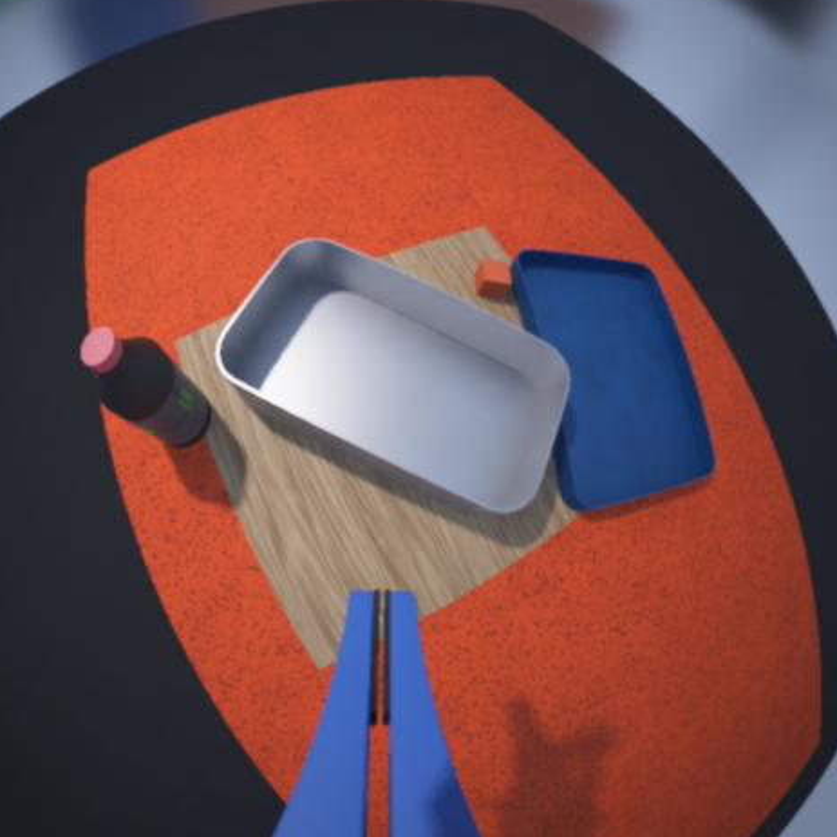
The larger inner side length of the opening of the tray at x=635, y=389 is 332 mm.
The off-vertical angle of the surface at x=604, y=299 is 90 degrees.
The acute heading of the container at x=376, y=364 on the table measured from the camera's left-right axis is 24 degrees.
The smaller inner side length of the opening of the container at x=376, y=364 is 176 mm.
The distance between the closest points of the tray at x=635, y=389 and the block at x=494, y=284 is 15 mm.
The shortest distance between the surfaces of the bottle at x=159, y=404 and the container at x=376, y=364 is 33 mm.
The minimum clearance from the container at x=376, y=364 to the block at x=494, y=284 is 72 mm.
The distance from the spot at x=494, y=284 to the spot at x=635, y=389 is 241 mm.
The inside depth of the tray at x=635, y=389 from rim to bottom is 30 mm.
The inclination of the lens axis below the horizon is 71 degrees.
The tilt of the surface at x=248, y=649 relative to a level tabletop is 0 degrees.
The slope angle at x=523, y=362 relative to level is 89 degrees.
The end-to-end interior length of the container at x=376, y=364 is 318 mm.
